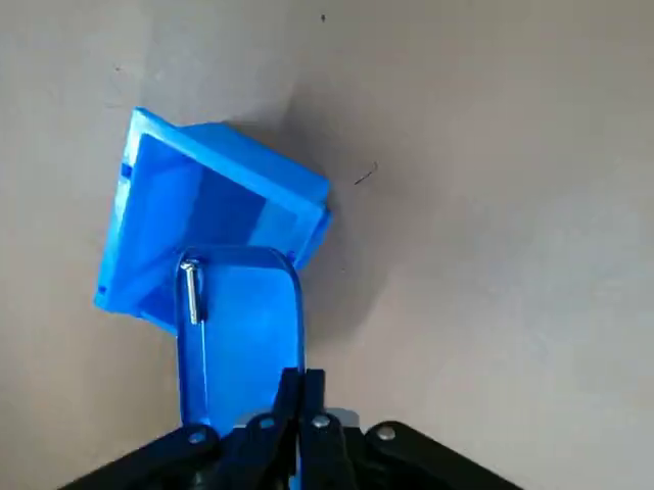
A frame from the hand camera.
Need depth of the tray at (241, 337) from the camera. 17.7 cm or so.
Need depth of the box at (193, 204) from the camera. 30.0 cm or so.
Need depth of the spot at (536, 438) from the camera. 30.8 cm or so.
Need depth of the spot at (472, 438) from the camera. 32.3 cm or so.
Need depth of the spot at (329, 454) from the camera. 8.8 cm or so.
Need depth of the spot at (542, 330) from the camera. 27.3 cm or so.
